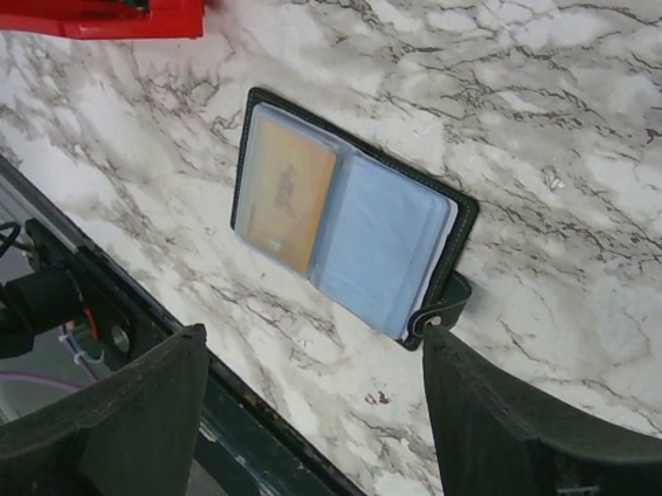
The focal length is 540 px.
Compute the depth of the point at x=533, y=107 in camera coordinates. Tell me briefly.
The scene depth at the point at x=533, y=107 is 23.7 centimetres.
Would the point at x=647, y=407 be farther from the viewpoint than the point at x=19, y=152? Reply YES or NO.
NO
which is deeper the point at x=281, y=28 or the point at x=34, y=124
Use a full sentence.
Of the point at x=281, y=28 and the point at x=34, y=124, the one with the larger depth is the point at x=34, y=124.
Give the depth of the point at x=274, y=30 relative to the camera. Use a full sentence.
Along the camera's viewing axis, the point at x=274, y=30 is 31.3 centimetres out.
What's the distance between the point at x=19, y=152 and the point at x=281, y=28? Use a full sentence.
The 3D distance between the point at x=19, y=152 and the point at x=281, y=28 comes to 41.1 centimetres.
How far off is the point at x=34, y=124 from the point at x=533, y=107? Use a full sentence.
The real-world distance between the point at x=533, y=107 and the point at x=34, y=124 is approximately 49.1 centimetres.
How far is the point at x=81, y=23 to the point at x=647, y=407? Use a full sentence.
The distance separating the point at x=81, y=23 and the point at x=647, y=407 is roughly 35.3 centimetres.
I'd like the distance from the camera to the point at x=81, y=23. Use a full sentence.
Measured from the camera, the point at x=81, y=23 is 29.9 centimetres away.
